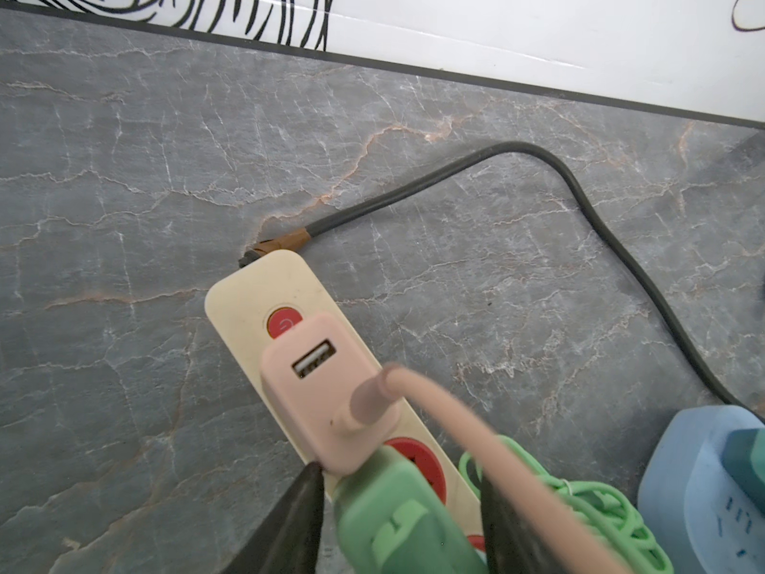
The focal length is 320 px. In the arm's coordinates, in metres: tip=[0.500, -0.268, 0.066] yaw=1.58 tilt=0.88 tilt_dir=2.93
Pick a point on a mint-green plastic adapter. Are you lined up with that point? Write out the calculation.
Mint-green plastic adapter: at (394, 527)
Spot straight below the gripper: (403, 472)
Error right in the picture ≈ -0.005 m
Error up in the picture ≈ -0.011 m
Picture right, in the arm's axes = (cos(yaw), sin(yaw)) = (cos(1.58), sin(1.58)) = (-0.009, 1.000)
Picture up, in the arm's axes = (-sin(yaw), cos(yaw)) = (-1.000, -0.009)
Move = error right · picture right + error up · picture up = -0.005 · (-0.009, 1.000) + (-0.011) · (-1.000, -0.009) = (0.011, -0.005) m
New position = tip + move = (0.500, -0.268) + (0.011, -0.005) = (0.511, -0.273) m
Length of the move = √(0.011² + (-0.005)²) = 0.012 m
Lined up (within 0.02 m)? 0.012 < 0.02, so yes
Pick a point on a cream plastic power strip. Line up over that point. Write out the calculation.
Cream plastic power strip: at (265, 289)
Spot straight below the gripper: (403, 472)
Error right in the picture ≈ -0.051 m
Error up in the picture ≈ 0.061 m
Picture right, in the arm's axes = (cos(yaw), sin(yaw)) = (cos(1.58), sin(1.58)) = (-0.009, 1.000)
Picture up, in the arm's axes = (-sin(yaw), cos(yaw)) = (-1.000, -0.009)
Move = error right · picture right + error up · picture up = -0.051 · (-0.009, 1.000) + 0.061 · (-1.000, -0.009) = (-0.061, -0.052) m
New position = tip + move = (0.500, -0.268) + (-0.061, -0.052) = (0.439, -0.320) m
Length of the move = √((-0.061)² + (-0.052)²) = 0.080 m
Lined up before the move (within 0.02 m)? 0.080 ≥ 0.02, so no
